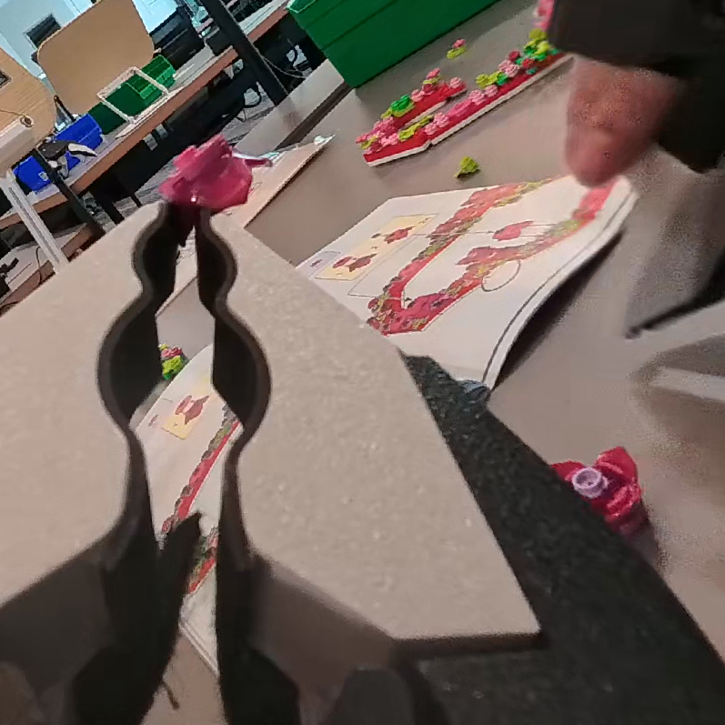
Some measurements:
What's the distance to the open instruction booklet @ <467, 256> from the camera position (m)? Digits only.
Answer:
0.334
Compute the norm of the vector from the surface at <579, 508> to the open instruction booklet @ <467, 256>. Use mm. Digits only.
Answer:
257
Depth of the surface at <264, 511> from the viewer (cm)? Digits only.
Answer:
7.6
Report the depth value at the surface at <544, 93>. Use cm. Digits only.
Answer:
44.2
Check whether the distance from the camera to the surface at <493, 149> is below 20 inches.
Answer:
yep
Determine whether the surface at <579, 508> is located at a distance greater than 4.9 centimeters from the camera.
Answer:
yep
